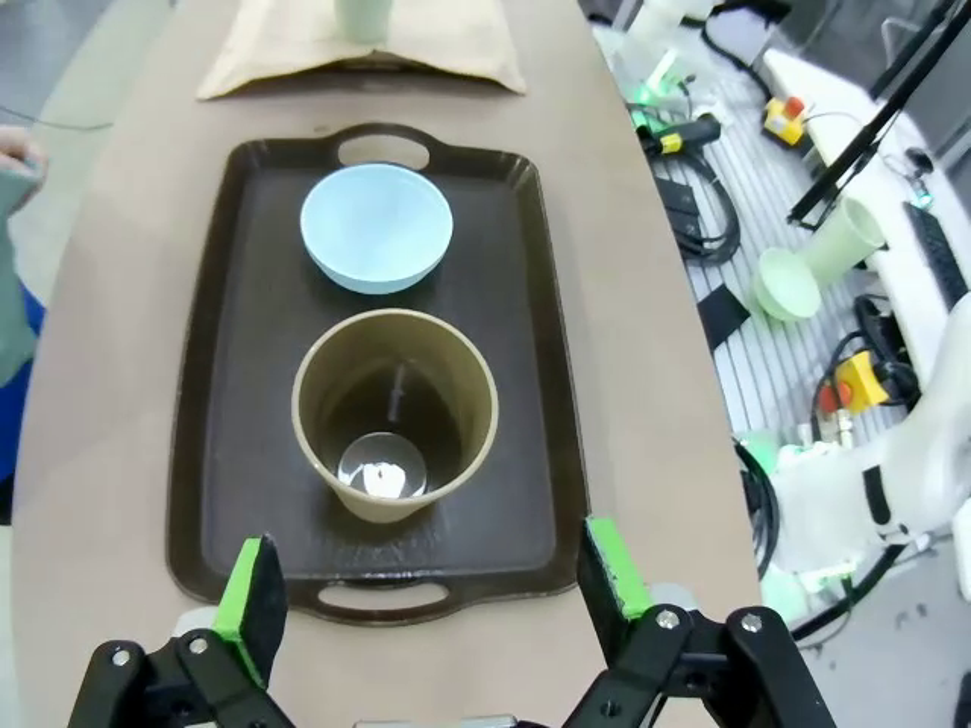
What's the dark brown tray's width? 285 mm
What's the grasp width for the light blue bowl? 112 mm
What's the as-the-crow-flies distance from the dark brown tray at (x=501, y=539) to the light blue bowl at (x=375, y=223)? 246 mm
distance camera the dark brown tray 375 mm
